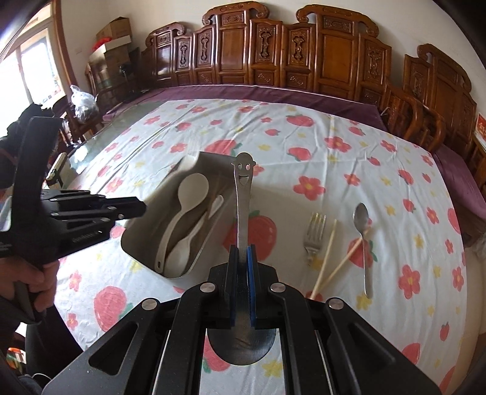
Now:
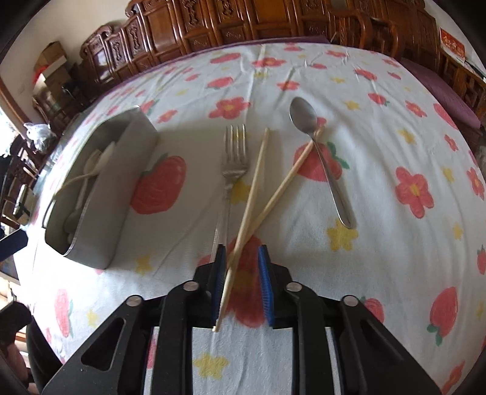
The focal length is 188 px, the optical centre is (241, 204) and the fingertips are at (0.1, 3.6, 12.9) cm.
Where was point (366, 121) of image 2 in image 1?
[395, 227]
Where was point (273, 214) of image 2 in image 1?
[332, 282]
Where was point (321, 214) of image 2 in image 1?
[356, 287]
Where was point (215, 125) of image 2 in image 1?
[299, 200]
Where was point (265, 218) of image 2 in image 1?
[327, 284]
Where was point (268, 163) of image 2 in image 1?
[334, 247]
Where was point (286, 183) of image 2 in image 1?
[342, 265]
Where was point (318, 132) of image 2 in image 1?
[366, 232]
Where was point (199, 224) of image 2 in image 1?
[287, 278]
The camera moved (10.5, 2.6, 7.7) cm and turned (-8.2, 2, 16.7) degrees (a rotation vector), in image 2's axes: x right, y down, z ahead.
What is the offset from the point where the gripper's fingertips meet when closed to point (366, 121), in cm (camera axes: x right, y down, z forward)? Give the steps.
Same point in image 1: (395, 227)
Lens distortion: too large to triangulate
Depth by eye: about 17.3 cm
Right of the camera: about 15.0 cm
Down from the camera: about -10.0 cm
From the fingertips = (right, down, depth) - fingertips = (15.0, -10.0, 17.3) - (0.1, 3.6, 12.9) = (14.9, -13.6, 4.4) cm
Would the fingertips close on that exact spot? no
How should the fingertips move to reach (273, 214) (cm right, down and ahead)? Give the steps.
Same point in image 1: (332, 282)
Lens distortion: too large to triangulate
Depth by eye: about 14.7 cm
Right of the camera = (x - centre x) * depth / focal length = (273 - 241) * 14.7 / 188 = 2.5 cm
Down from the camera = (y - centre y) * depth / focal length = (214 - 204) * 14.7 / 188 = 0.8 cm
From the fingertips = (right, down, depth) - fingertips = (2.5, 0.8, 14.7) - (0.1, 3.6, 12.9) = (2.4, -2.8, 1.8) cm
Would the fingertips close on that exact spot? no
